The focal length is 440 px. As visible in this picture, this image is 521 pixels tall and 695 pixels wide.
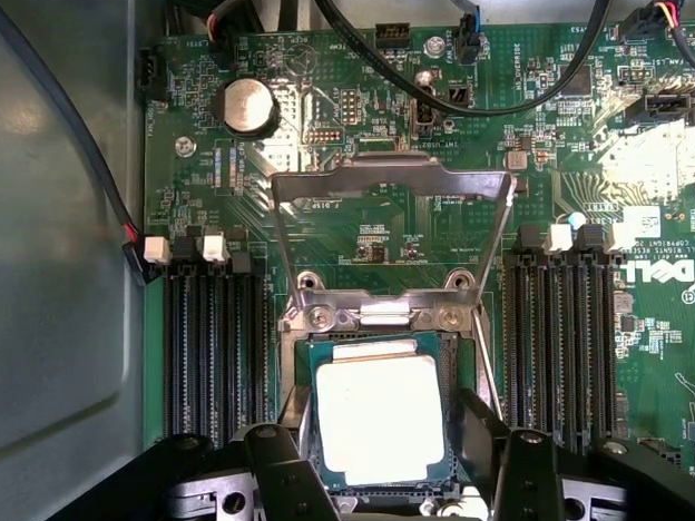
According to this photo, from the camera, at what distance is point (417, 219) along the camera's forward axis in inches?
6.37

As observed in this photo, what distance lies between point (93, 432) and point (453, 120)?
0.535 ft

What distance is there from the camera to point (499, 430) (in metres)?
0.109

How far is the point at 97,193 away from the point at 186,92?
5.3 cm

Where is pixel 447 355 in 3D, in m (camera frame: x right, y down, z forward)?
(0.036, 0.034, 0.156)

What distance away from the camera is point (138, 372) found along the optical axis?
16.2cm

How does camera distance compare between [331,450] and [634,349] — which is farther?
[634,349]

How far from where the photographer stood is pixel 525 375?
0.507ft

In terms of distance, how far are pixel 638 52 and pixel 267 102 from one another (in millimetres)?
138

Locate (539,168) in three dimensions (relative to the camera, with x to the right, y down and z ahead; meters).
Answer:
(0.071, -0.034, 0.160)

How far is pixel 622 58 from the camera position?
0.526 feet

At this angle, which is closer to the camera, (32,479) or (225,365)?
(32,479)

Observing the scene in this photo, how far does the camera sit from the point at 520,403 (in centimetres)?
15.4

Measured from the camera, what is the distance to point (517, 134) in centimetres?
16.1

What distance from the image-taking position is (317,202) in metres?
0.164

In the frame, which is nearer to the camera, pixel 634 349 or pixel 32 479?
pixel 32 479

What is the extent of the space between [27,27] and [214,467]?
0.120 metres
